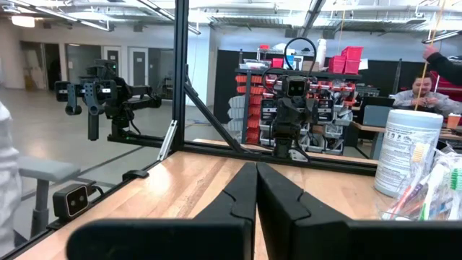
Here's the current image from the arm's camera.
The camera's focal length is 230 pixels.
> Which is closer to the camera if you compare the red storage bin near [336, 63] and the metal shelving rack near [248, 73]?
The red storage bin
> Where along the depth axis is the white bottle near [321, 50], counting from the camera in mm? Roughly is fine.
2308 millimeters
